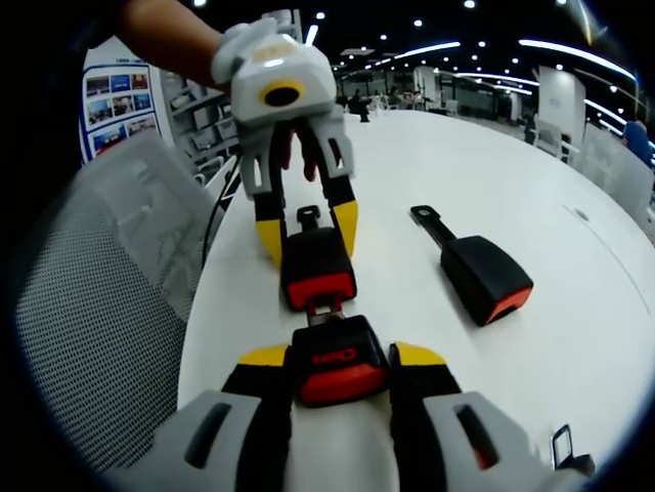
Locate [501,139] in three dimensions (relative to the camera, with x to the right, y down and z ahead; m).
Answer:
(0.690, -0.461, 0.600)

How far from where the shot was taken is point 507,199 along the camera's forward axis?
0.242 metres

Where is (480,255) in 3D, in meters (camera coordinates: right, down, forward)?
(0.107, 0.003, 0.133)

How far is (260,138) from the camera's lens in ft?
0.517

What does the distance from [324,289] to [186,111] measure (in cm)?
262.1

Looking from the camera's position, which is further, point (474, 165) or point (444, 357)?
point (474, 165)

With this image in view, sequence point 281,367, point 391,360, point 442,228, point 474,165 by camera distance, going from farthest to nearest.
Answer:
1. point 474,165
2. point 442,228
3. point 391,360
4. point 281,367

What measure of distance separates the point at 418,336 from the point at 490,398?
6.7cm

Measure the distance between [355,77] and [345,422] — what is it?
6902 mm

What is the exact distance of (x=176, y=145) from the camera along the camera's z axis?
1532 millimetres

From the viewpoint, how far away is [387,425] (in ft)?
0.279

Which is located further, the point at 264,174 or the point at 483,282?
the point at 264,174

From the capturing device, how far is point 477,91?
11.595ft

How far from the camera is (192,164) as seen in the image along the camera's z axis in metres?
1.696

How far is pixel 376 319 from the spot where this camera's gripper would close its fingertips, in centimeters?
3.2

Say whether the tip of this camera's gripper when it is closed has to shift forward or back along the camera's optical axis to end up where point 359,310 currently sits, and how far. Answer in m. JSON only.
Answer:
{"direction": "forward", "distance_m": 0.022}

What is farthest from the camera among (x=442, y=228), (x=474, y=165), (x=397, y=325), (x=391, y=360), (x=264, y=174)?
(x=474, y=165)

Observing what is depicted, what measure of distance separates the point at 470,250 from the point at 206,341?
0.703ft

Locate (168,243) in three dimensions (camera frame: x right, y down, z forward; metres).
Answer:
(-0.206, -0.010, 0.210)

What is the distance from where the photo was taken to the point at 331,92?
12.1cm

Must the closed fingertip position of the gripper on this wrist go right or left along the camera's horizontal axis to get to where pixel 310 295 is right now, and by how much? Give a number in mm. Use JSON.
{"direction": "left", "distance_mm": 20}

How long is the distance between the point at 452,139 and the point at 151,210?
74.0cm

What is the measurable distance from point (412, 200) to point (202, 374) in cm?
28.4

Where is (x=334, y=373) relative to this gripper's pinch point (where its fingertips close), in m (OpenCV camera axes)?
(-0.004, -0.002, -0.031)

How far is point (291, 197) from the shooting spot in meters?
0.301

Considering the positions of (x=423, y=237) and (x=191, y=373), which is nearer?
(x=191, y=373)

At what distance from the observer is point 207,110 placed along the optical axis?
2.053 meters
